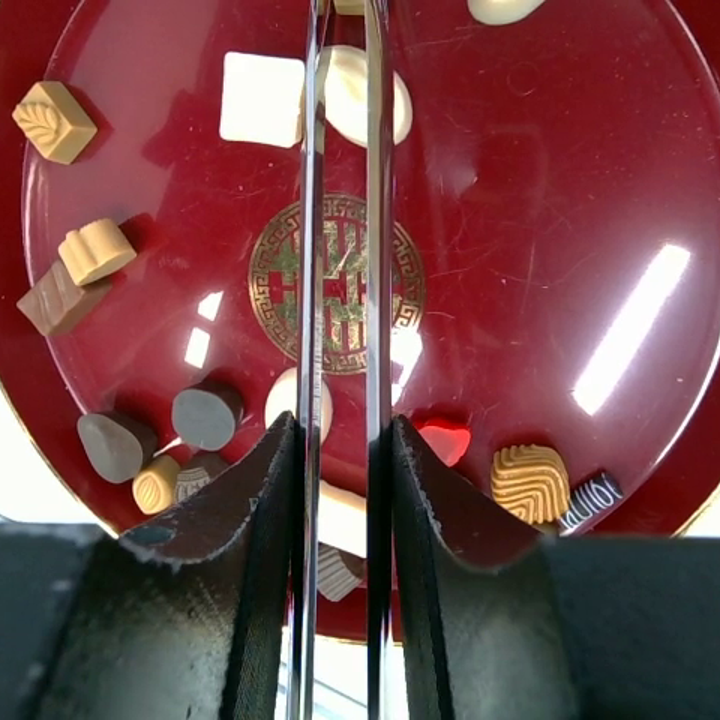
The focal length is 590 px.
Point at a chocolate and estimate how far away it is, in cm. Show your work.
Position in the image: (54, 306)
Opposite edges: (42, 277), (84, 316)
Size in pixels = sqrt((84 - 42)^2 + (316 - 277)^2) = 57 px
Real size: about 2.2 cm
Depth = focal length * real size / size in pixels = 590 * 2.2 / 57 = 22.8 cm
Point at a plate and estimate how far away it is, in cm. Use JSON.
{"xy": [603, 188], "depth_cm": 19.3}
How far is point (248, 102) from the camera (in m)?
0.19
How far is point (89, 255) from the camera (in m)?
0.22
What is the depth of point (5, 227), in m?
0.24
